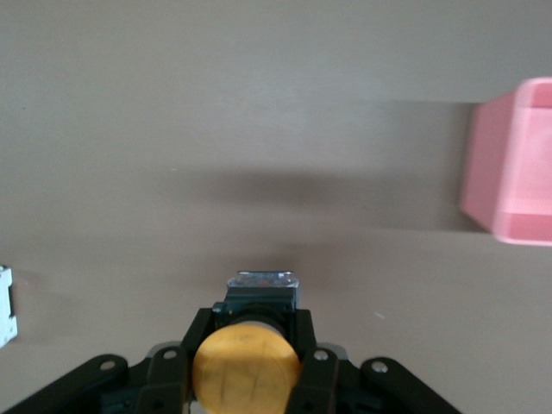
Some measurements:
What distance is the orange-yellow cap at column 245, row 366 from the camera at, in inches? around 4.5 in
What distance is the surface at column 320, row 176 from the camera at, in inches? around 11.6 in
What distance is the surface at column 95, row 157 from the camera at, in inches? around 11.8 in
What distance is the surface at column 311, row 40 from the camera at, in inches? around 10.8 in
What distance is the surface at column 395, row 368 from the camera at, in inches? around 4.2 in
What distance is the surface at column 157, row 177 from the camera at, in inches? around 11.9 in
